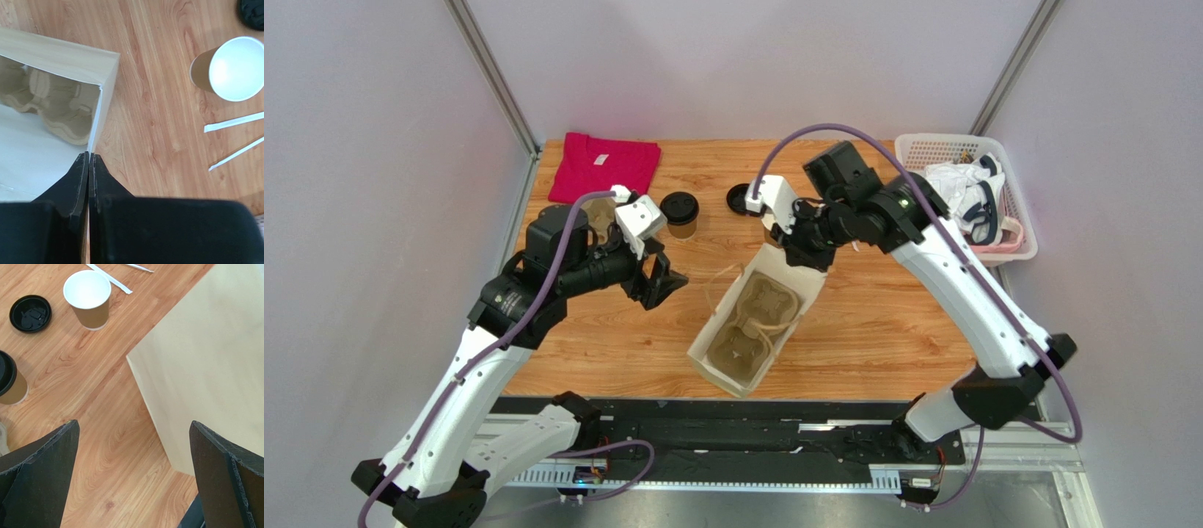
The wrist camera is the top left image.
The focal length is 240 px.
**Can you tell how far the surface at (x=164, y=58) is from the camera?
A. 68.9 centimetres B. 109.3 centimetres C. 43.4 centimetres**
C

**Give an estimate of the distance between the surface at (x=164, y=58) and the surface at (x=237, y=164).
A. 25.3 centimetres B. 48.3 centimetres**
A

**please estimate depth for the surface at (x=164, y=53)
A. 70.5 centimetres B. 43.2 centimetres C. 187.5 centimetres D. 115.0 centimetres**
B

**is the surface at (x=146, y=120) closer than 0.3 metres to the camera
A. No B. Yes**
A

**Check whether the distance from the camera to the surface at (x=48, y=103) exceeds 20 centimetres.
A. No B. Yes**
B

